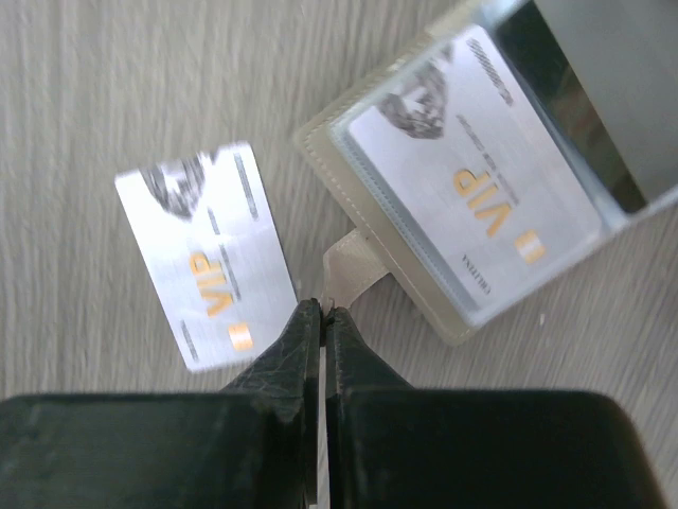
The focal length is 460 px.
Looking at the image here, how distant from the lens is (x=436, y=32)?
0.153 m

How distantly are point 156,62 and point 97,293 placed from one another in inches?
3.67

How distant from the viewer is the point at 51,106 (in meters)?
0.163

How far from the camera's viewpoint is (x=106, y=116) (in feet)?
0.539

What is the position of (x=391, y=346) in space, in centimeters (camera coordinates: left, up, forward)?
(-2.2, -3.9, 19.4)

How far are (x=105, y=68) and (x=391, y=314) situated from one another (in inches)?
5.53

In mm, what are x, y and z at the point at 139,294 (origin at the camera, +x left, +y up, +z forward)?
(81, -16, 185)

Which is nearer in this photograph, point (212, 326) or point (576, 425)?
point (576, 425)

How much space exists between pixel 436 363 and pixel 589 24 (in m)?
0.136

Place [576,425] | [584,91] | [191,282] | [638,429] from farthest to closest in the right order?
[638,429]
[191,282]
[584,91]
[576,425]

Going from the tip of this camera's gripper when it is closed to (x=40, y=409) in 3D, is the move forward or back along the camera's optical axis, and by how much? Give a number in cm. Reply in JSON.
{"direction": "back", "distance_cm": 11.6}

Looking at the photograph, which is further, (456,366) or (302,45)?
(456,366)

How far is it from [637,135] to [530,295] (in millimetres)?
69

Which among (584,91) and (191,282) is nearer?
(584,91)

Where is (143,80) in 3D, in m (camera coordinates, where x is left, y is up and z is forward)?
(0.069, 0.062, 0.161)

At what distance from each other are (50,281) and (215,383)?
79 mm

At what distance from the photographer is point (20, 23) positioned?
0.155 metres

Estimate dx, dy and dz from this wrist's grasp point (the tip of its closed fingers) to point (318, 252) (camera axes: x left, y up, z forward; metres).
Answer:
(0.003, 0.021, 0.032)

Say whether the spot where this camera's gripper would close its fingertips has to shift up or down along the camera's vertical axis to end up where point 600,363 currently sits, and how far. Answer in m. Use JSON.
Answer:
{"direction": "down", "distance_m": 0.027}

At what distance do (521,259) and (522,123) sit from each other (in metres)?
0.048

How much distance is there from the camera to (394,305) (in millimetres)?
188

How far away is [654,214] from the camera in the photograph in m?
0.179

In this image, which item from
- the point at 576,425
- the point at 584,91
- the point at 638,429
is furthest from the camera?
the point at 638,429

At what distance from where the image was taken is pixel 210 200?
0.173 meters

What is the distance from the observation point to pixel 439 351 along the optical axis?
7.66 inches

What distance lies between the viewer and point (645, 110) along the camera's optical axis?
15.6 centimetres

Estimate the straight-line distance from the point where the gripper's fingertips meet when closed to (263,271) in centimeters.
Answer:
4.4
